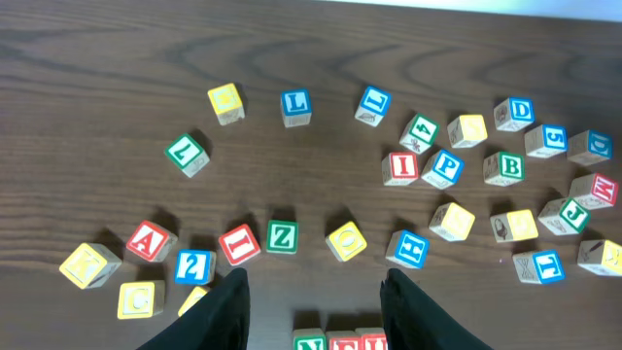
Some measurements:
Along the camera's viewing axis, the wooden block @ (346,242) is 31 centimeters out.
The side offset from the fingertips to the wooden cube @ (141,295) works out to 15 centimeters to the left.
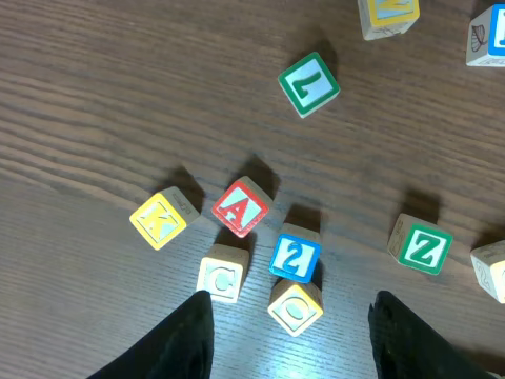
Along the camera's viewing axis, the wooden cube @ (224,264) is 24 centimeters out.
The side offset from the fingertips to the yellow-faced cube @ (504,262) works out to 15 centimeters to the right.
